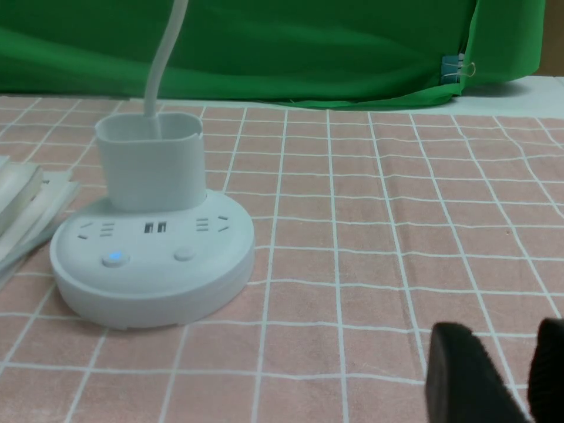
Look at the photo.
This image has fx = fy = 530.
Question: Who's farther from the camera here, pixel column 28, row 224 or pixel column 353, row 331? Return JSON.
Answer: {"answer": "pixel column 28, row 224"}

Question: What's the distance to pixel column 145, row 234 from the camera position? I need it in centimeters. Return JSON.
Answer: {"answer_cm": 36.3}

Question: Estimate the true distance between pixel column 28, row 224 and pixel column 353, row 331. I need it in centimeters. Return JSON.
Answer: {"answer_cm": 25.8}

Question: Looking at this photo, is pixel column 261, row 308 or pixel column 318, row 229 farther from where the picture was taken? Return JSON.
Answer: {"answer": "pixel column 318, row 229"}

Question: pixel column 307, row 36 vs pixel column 257, row 309, which is further away
Return JSON.
Answer: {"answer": "pixel column 307, row 36"}

Question: How far does pixel column 307, row 36 sit from pixel column 257, row 309? I need it in centimeters. Return JSON.
Answer: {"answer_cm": 37.7}

